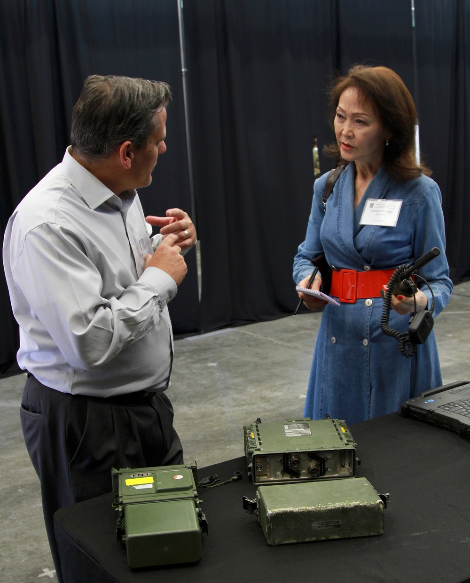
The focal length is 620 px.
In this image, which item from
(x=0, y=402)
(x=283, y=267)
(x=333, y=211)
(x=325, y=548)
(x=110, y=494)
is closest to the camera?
(x=325, y=548)

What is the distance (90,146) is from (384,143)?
97 cm

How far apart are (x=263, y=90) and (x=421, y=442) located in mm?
4353

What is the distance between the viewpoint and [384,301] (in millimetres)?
1608

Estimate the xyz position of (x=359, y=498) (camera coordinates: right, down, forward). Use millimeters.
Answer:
(218, 362, 1088)

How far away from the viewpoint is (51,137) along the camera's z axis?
429 centimetres

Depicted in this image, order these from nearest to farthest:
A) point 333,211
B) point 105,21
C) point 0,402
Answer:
point 333,211 < point 0,402 < point 105,21

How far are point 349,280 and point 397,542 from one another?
97 centimetres

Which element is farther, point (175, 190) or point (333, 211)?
point (175, 190)

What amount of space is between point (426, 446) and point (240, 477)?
17.9 inches

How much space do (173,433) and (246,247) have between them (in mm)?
3751

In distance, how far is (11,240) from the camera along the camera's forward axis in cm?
131

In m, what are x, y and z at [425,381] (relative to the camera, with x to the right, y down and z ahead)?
(0.58, 0.27, 1.88)

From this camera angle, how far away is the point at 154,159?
4.69 feet

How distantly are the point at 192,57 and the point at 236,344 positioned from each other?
7.50 feet

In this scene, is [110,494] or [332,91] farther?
[332,91]

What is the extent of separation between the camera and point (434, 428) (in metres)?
1.53

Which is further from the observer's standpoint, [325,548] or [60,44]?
[60,44]

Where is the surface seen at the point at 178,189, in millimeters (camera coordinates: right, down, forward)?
(-448, -813, 4953)

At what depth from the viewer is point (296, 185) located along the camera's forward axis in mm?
5539

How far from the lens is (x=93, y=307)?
123cm

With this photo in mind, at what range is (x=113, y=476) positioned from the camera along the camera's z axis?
120 cm

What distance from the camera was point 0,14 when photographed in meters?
4.06
